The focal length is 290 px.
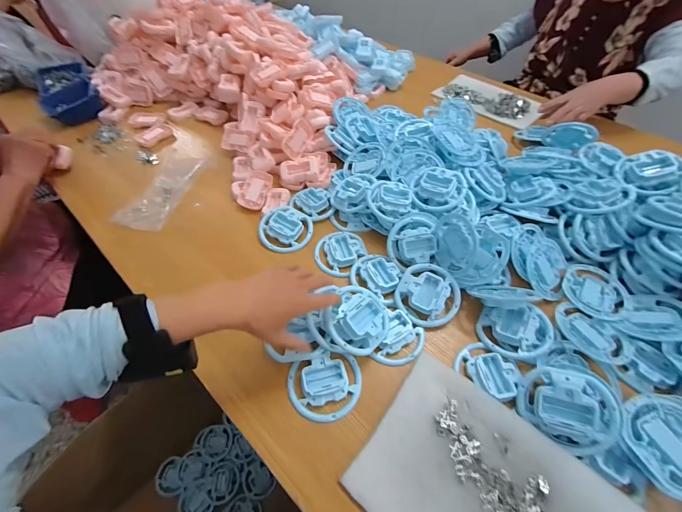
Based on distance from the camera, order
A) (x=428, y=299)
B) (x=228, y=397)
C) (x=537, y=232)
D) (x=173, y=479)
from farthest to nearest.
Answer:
1. (x=173, y=479)
2. (x=537, y=232)
3. (x=428, y=299)
4. (x=228, y=397)

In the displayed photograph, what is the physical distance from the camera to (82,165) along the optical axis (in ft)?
2.267

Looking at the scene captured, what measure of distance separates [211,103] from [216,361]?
2.466ft

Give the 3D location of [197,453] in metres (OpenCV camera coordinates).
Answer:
(-0.447, 0.616, 0.913)

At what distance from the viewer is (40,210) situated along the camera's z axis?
0.726m

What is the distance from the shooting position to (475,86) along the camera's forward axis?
0.938m

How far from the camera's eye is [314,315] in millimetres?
430

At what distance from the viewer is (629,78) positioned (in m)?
0.699

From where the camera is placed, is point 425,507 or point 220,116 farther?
point 220,116

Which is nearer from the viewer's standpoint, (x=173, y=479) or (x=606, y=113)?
(x=173, y=479)

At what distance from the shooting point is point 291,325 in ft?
1.396

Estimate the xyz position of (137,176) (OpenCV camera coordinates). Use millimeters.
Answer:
(-468, -184, 674)

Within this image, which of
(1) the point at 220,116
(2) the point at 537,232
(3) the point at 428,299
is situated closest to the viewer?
(3) the point at 428,299

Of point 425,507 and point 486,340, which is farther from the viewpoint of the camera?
point 486,340

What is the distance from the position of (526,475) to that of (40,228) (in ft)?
3.408

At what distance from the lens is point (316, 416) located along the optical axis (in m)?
0.396

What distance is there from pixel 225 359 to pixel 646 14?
1351 mm

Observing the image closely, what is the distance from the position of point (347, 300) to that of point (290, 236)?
0.186 meters

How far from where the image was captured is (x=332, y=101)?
0.736m

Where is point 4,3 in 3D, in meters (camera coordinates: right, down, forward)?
(-1.337, -1.004, 1.161)

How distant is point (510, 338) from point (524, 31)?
126.0 centimetres

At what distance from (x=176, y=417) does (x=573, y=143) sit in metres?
1.333

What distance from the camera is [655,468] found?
1.089 ft
